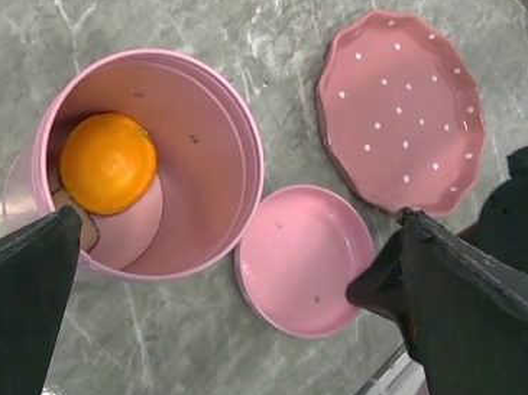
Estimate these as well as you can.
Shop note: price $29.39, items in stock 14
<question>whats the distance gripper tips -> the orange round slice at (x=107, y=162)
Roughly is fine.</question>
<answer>~206 mm.</answer>
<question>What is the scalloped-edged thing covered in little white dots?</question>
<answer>A pink plate</answer>
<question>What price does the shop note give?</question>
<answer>The shop note gives a price of $29.39.</answer>
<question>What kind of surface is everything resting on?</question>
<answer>A grey marble-patterned surface</answer>
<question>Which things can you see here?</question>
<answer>Pink container, round orange item, small pink dish, polka-dot plate, black gripper</answer>
